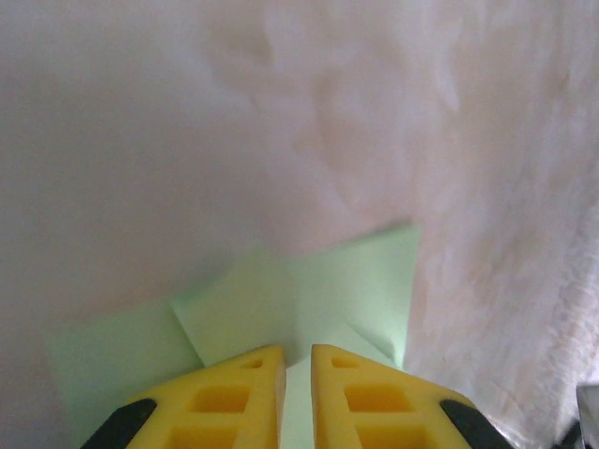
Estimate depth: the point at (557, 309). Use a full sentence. Along the camera's viewing axis, the point at (557, 309) is 24 centimeters out.
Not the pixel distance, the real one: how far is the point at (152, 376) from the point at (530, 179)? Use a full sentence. The point at (152, 376) and the point at (530, 179) sit about 17 centimeters from each other.
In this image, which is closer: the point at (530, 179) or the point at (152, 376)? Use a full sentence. Looking at the point at (530, 179) and the point at (152, 376), the camera sits closer to the point at (152, 376).
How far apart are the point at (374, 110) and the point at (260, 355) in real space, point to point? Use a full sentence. The Euclidean distance from the point at (374, 110) to the point at (260, 355) measures 6 centimeters.
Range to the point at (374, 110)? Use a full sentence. In camera coordinates, the point at (374, 110) has a depth of 9 centimeters.
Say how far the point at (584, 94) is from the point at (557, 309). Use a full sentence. The real-world distance between the point at (584, 94) and the point at (557, 309) is approximately 14 centimeters.
